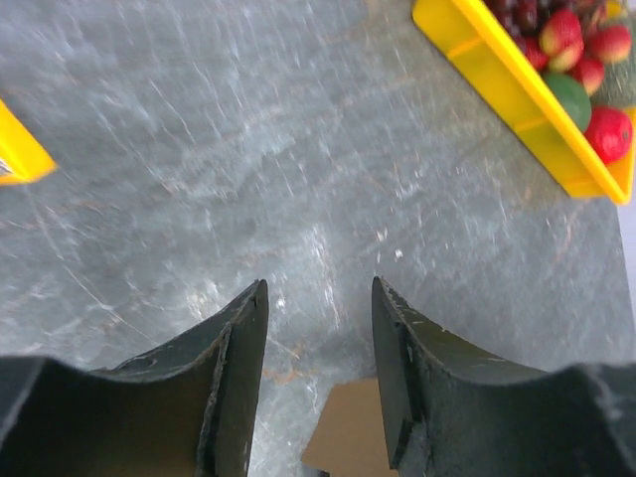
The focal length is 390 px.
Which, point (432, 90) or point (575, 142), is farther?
point (575, 142)

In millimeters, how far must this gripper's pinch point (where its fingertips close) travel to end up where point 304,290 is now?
128

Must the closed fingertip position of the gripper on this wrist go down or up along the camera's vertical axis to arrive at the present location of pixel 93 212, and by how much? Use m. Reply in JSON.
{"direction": "up", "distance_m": 0.034}

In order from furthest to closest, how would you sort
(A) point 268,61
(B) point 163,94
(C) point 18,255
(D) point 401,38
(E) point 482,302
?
1. (E) point 482,302
2. (D) point 401,38
3. (A) point 268,61
4. (B) point 163,94
5. (C) point 18,255

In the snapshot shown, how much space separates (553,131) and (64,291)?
0.454m

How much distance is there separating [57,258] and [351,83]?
236 mm

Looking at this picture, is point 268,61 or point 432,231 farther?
point 432,231

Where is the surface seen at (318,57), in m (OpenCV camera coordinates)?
(-0.004, -0.138, 0.293)

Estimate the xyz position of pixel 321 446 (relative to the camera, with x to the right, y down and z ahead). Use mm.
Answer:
(-2, 139, 259)

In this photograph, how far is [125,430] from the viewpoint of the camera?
48mm

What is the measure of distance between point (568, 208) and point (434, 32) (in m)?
0.318

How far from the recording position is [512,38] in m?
0.386

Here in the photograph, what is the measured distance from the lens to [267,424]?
0.254m

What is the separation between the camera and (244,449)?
102 millimetres

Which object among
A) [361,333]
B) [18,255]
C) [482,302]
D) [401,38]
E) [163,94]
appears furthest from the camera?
[482,302]

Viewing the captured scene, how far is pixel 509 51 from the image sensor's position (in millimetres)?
331

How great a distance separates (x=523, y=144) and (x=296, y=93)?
1.023 ft

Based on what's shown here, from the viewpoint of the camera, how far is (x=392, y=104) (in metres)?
0.335

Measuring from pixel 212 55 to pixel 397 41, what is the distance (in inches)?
7.03

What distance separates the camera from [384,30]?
33.4cm

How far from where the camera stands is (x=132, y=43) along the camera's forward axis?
0.218 metres

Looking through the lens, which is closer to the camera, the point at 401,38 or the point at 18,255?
the point at 18,255

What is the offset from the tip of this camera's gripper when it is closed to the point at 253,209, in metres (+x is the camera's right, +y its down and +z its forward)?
(-0.044, -0.039, 0.107)

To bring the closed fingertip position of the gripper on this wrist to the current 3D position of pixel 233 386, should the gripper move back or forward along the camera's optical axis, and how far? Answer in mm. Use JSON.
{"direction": "back", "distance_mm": 61}

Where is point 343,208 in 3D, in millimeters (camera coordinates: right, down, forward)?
(15, -24, 299)

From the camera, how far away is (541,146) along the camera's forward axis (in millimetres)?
443

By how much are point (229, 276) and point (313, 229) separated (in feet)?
0.233
